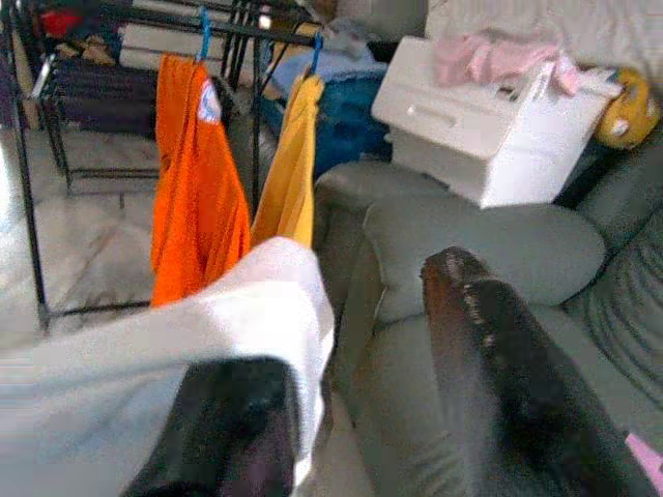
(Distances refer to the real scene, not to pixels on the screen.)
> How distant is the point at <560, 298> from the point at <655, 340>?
roughly 18.2 cm
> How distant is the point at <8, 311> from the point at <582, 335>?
roughly 134.1 cm
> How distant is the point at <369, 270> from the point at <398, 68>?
roughly 48.9 cm
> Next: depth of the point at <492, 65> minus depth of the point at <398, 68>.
roughly -15.5 cm
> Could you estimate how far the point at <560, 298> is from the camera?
roughly 93.0 cm
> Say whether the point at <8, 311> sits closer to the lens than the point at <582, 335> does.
no
